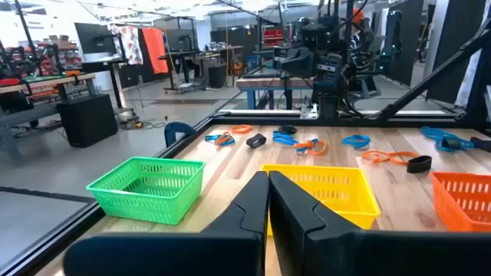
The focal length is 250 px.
Between the yellow basket at <336, 184> and the image centre, which has the smaller pixel x-coordinate, the centre or the object?
Answer: the centre
Once the photo is flipped left to right, which side of the frame holds the orange basket at <461, 188>, left or right?
Answer: left
Suppose the photo fades out column by column, beginning on the right. Is the green basket at <128, 198> gone before the middle of the picture?
Answer: no
